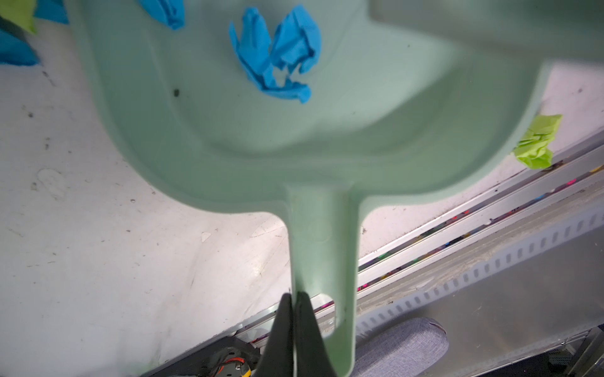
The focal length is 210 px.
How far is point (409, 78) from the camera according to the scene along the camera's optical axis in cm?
9.1

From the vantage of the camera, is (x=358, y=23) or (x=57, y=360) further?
(x=57, y=360)

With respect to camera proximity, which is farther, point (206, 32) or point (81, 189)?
point (81, 189)

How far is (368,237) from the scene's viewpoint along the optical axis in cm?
16.8

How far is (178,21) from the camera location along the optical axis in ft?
0.26

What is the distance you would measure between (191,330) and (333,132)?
0.22 metres

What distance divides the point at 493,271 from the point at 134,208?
1.090 feet

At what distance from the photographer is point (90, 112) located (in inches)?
3.77

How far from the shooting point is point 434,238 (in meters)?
0.19

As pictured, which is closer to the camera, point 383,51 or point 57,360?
point 383,51

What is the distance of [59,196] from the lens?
115mm

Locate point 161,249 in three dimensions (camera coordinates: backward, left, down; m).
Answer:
(-0.145, 0.092, 0.041)

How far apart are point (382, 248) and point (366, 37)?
0.506 feet

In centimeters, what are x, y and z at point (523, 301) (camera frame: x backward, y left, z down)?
(-28.3, -30.2, 14.4)

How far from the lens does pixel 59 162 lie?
0.10 meters

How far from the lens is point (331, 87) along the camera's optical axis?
3.66 inches

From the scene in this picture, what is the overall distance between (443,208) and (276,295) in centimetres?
15.5

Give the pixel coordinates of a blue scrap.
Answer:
(277, 55)
